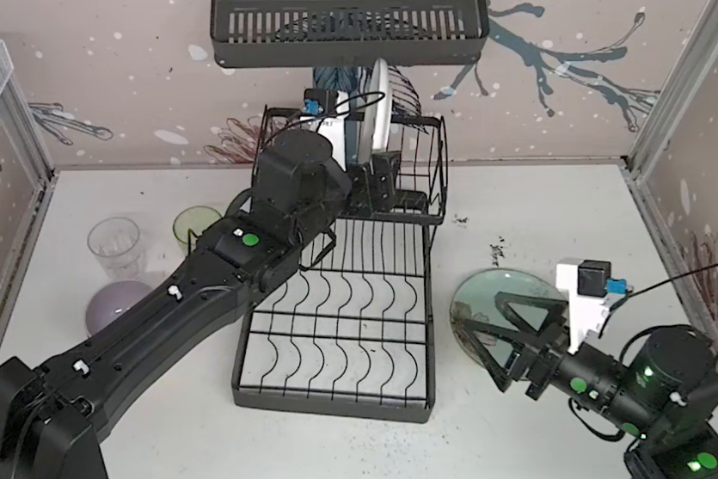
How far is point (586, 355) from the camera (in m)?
0.63
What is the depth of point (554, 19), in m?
1.04
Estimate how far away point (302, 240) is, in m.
0.63
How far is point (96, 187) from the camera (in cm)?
123.3
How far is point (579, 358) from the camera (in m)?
0.63
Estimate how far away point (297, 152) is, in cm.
58.5
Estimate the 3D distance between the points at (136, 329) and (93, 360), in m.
0.04
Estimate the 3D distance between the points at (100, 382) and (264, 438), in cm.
47.7
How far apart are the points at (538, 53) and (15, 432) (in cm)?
99.3
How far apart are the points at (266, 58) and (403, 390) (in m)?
0.53
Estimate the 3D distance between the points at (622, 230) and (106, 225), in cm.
91.6
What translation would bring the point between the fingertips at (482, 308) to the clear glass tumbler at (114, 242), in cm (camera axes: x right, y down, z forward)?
-53.2, -6.0, 37.5
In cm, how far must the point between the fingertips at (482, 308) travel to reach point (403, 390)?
26.0
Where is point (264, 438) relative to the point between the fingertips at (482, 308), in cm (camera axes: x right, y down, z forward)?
-26.0, 21.2, 18.6
